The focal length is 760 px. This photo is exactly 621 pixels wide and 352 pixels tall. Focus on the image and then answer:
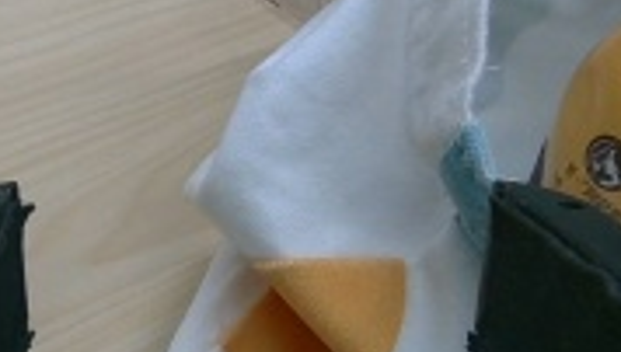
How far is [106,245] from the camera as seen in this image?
0.254 meters

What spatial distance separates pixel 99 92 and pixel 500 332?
25.1 centimetres

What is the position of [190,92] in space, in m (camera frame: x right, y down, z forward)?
(-0.054, -0.037, 0.333)

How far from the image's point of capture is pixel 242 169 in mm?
181

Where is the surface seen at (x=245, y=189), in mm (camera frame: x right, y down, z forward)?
(-16, 3, 180)

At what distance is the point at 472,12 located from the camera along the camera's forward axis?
0.510ft

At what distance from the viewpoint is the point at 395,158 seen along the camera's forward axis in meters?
0.192

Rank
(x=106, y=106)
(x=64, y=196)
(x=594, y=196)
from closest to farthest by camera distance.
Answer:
(x=594, y=196), (x=64, y=196), (x=106, y=106)

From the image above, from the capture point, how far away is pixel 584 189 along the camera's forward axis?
0.167 metres

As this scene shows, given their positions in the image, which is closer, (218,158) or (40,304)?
(218,158)

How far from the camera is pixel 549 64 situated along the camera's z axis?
308mm

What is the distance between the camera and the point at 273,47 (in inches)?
14.85

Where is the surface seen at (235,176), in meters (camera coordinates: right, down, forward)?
(-0.018, 0.000, 0.180)

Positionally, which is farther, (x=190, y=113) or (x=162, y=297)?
(x=190, y=113)

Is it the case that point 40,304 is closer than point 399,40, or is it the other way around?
point 399,40

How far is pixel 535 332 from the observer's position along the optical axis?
91mm

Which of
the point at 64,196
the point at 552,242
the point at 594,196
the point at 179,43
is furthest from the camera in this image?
the point at 179,43

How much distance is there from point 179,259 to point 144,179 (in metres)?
0.041

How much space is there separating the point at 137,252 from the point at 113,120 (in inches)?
2.87

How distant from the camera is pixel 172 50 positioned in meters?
0.354

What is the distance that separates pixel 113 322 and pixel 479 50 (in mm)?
144

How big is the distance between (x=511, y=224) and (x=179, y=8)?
317 millimetres

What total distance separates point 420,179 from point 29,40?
0.217 m
